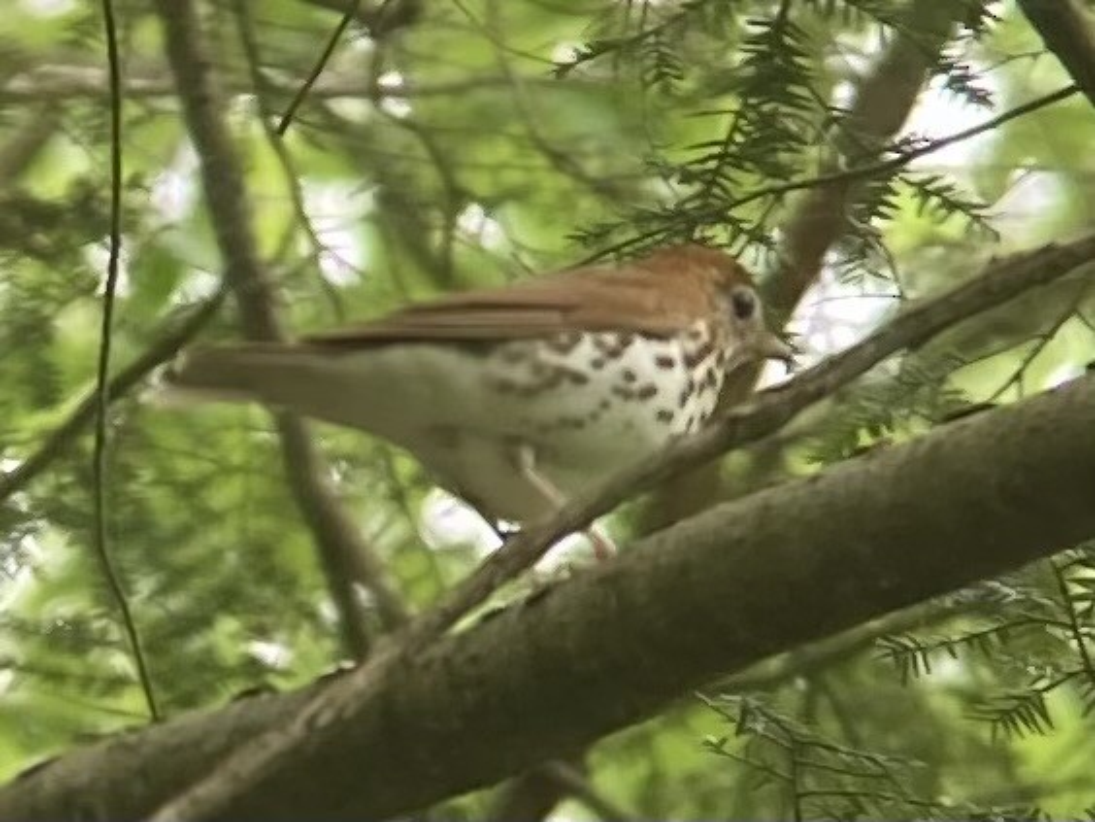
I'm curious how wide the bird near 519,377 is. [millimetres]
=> 72
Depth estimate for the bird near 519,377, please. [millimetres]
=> 1027
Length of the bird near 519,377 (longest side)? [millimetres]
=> 183
